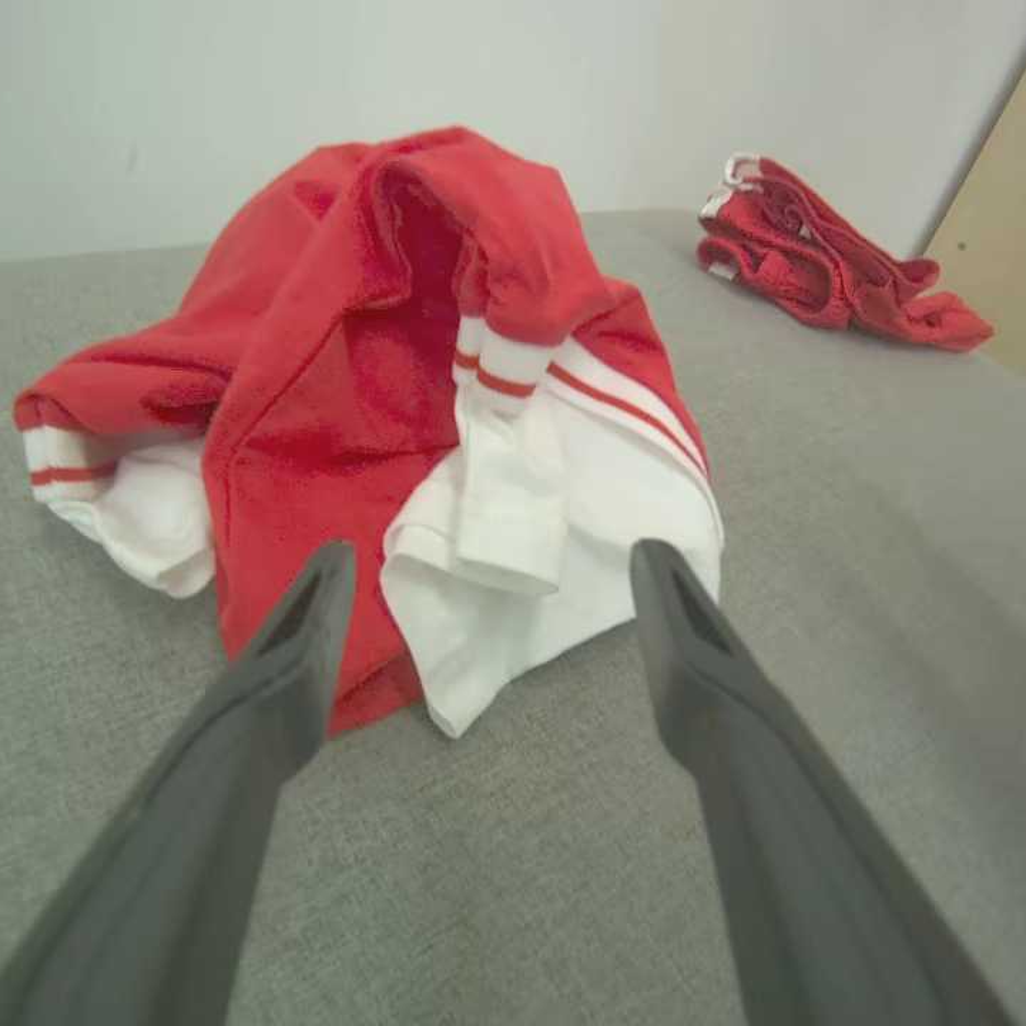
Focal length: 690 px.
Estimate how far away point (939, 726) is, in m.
0.21
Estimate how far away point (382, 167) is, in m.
0.16
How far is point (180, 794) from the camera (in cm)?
6.8
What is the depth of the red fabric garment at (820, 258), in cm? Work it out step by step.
Real size: about 20.0 cm
Endpoints: (712, 199), (977, 345)
Size in pixels = sqrt((977 - 712)^2 + (345 - 199)^2) = 303 px
Distance from the camera = focal length * real size / size in pixels = 690 * 20.0 / 303 = 45.5 cm
